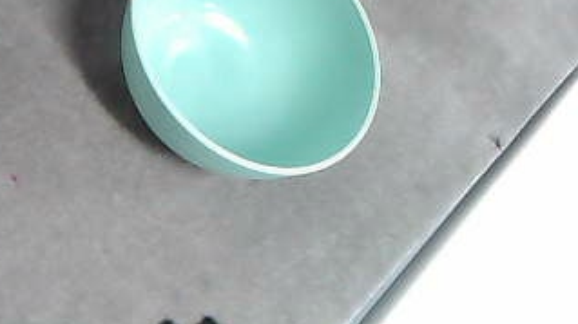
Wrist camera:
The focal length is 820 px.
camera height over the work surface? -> 32.2 cm
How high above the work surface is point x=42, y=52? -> 0.0 cm
